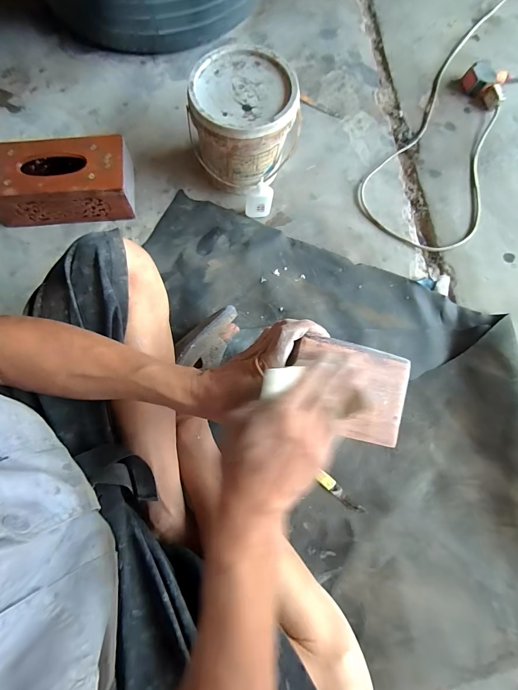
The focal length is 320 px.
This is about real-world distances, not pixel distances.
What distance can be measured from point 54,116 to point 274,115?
54.2cm

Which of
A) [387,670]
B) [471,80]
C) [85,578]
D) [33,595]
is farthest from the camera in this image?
[471,80]

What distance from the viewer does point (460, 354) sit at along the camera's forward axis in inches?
24.85

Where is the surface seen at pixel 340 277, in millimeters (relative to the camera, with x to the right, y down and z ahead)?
(161, -139, 655)

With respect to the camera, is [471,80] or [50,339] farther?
[471,80]

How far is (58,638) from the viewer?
0.680ft

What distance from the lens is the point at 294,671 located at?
33.9 centimetres

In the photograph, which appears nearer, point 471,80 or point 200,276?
point 200,276

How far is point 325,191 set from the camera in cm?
69.7

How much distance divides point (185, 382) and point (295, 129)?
20.70 inches

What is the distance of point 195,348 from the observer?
0.49 metres

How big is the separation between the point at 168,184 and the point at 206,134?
0.569 feet

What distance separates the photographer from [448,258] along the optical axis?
2.288ft

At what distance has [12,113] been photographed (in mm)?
680

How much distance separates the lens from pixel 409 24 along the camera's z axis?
82.0 centimetres

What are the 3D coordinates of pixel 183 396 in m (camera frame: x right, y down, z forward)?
(-0.079, 0.052, 0.330)

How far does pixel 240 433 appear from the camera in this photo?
0.880 ft

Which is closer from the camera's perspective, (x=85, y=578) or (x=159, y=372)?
(x=85, y=578)

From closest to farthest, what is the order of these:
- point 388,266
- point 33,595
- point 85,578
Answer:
point 33,595 → point 85,578 → point 388,266

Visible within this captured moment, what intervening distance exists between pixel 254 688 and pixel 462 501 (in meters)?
0.49

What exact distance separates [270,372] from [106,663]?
29.4 cm

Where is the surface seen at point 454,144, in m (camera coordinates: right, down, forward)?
(0.450, -0.468, 0.758)

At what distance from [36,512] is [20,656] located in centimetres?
7.8
